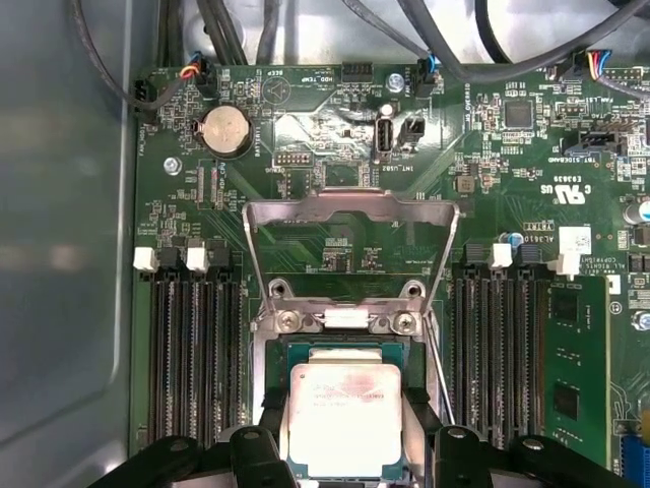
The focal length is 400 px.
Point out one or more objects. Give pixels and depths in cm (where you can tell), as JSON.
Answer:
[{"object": "cpu cover", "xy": [350, 207]}, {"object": "open socket", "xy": [277, 364], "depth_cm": 16.4}]

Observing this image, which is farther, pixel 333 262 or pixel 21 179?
pixel 333 262

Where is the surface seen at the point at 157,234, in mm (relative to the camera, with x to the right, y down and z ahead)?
(-70, -6, 171)

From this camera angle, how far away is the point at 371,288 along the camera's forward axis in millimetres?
166

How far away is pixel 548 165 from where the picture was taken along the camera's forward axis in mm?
166

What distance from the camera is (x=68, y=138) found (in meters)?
0.132

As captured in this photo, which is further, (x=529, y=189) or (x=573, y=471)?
(x=529, y=189)

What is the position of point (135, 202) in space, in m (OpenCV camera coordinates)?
(-0.080, -0.020, 0.172)

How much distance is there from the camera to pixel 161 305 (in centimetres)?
16.6

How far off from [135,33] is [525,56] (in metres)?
0.174

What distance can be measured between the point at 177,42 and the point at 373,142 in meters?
0.106

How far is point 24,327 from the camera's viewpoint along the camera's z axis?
11.5 cm

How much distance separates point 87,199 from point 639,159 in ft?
0.714

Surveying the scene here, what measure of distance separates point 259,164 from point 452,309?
0.328 feet

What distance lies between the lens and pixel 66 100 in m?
0.131

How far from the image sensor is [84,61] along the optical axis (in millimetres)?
140

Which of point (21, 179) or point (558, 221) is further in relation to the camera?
point (558, 221)

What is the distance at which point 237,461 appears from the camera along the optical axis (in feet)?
0.313
